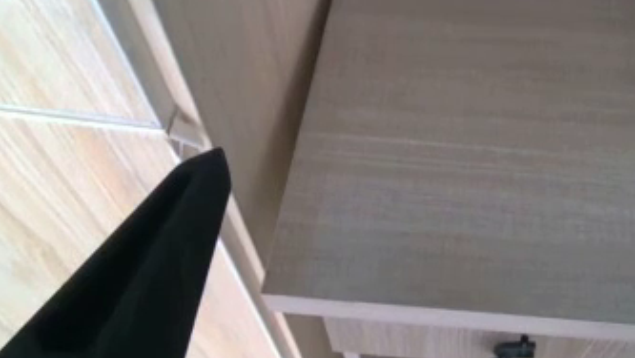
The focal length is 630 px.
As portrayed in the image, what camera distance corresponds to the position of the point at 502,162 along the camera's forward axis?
0.439 meters

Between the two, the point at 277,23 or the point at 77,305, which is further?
the point at 277,23

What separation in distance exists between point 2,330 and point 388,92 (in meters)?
0.548

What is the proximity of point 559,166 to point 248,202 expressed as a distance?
0.221 metres

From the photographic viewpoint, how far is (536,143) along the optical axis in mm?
445

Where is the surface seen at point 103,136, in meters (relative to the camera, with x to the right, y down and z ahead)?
(-0.114, -0.023, 0.362)

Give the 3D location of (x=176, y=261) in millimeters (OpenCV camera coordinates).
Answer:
(-23, 14, 107)

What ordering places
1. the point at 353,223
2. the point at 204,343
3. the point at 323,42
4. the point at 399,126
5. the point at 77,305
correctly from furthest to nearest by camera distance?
the point at 204,343
the point at 323,42
the point at 399,126
the point at 353,223
the point at 77,305

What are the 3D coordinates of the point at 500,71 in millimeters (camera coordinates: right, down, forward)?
(145, -85, 489)

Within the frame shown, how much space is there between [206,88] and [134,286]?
0.277 metres

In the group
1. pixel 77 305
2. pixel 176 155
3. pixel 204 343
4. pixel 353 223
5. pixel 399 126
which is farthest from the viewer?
pixel 204 343

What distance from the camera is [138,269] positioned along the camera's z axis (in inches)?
3.90

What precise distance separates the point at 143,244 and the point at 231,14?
29.9cm

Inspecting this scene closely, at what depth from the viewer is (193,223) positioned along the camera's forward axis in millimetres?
115

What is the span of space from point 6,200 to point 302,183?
0.653 ft

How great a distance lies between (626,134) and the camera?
44.2cm

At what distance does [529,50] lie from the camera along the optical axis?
1.636ft

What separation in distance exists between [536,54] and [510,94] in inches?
2.01

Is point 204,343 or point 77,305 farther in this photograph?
point 204,343

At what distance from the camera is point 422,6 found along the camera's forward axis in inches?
21.25

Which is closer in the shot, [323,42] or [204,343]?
[323,42]

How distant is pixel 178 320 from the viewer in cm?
10.9

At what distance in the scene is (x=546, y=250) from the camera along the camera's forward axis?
0.396m
